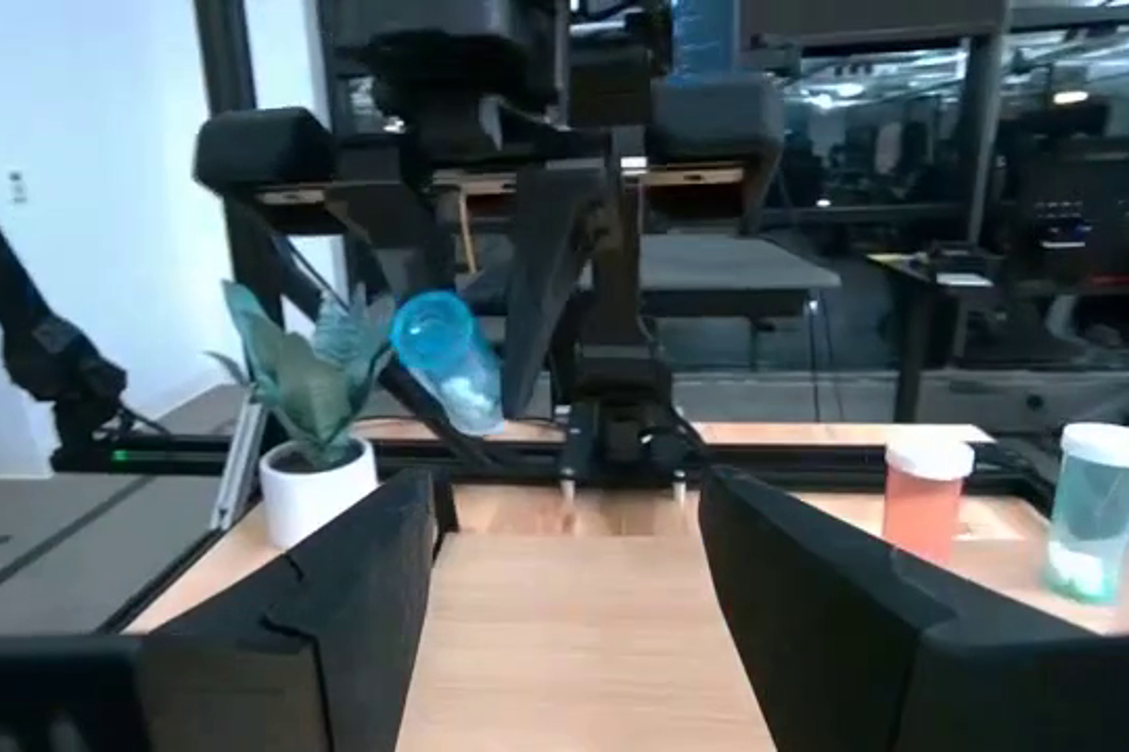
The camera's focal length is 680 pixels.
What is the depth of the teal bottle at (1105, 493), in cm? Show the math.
Actual size ≈ 6.7 cm
Endpoints: (1087, 603), (1117, 424)
Size in pixels = √((1117 − 1087)² + (603 − 424)²) = 181 px
Depth = focal length × actual size ÷ size in pixels = 680 × 6.7 ÷ 181 = 25.2 cm
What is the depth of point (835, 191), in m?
3.339
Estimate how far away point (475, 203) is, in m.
0.251
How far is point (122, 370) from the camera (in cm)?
79.1
